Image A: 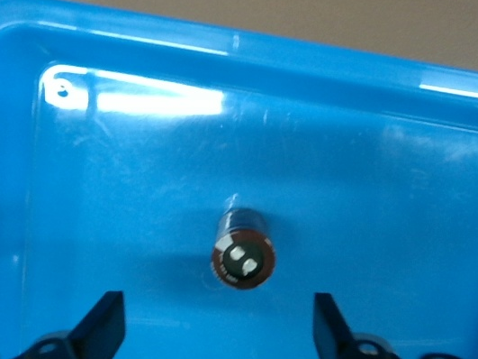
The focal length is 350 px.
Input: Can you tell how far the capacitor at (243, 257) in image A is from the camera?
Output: Approx. 0.162 m.
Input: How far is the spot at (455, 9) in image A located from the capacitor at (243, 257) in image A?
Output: Approx. 0.171 m.
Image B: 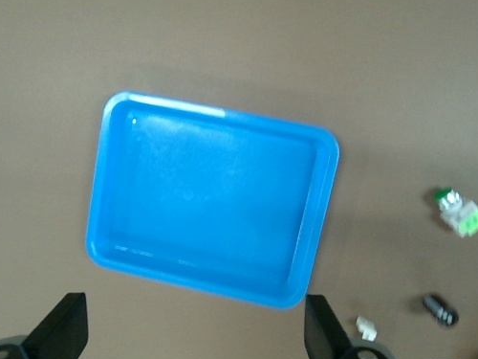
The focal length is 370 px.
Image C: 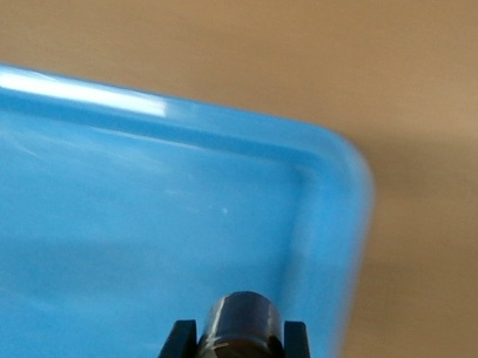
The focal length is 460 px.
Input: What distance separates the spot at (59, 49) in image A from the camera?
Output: Approx. 0.175 m.
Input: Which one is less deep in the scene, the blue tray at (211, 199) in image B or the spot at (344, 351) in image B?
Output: The spot at (344, 351) in image B.
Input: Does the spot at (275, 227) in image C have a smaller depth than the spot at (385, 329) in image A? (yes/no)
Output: No.
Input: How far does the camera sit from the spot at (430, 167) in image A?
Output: Approx. 0.197 m.
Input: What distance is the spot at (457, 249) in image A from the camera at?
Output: Approx. 0.204 m.
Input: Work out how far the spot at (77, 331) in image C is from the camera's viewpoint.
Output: Approx. 0.273 m.
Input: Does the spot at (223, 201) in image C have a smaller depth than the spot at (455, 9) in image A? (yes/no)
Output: No.
